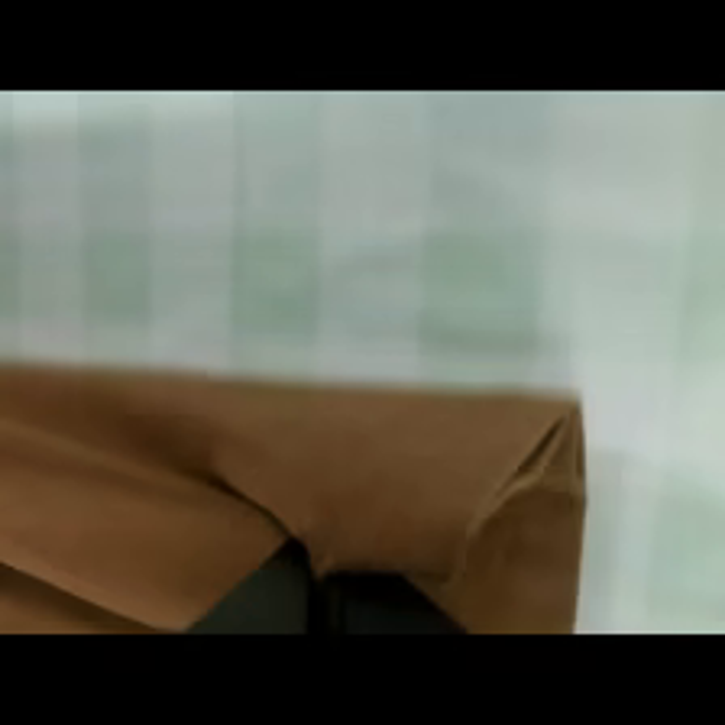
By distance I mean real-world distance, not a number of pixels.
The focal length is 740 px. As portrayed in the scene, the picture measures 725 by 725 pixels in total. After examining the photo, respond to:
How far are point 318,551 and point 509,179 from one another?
0.441 ft

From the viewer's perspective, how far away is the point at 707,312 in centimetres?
21.3

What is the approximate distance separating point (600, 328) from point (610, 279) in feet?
0.048

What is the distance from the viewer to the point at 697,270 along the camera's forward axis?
0.700 ft

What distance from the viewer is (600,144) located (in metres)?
0.223

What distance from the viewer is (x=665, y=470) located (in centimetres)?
22.5

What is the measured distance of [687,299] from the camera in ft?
0.705

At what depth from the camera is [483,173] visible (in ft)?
0.777

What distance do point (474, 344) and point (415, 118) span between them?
3.04 inches

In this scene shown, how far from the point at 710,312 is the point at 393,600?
5.34 inches

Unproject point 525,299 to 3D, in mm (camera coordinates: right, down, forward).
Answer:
(67, -33, 236)

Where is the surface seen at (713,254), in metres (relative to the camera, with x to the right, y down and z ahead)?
(0.113, -0.042, 0.211)

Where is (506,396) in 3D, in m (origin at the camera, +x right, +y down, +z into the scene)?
(0.063, -0.002, 0.245)

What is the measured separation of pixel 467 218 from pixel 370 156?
41 millimetres

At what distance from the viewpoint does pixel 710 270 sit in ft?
0.695

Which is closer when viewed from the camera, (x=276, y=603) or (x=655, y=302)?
(x=276, y=603)

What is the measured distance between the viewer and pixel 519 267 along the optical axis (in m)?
0.236

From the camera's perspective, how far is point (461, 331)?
248 mm

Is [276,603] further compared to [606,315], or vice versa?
[606,315]

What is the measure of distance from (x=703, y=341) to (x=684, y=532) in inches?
2.28
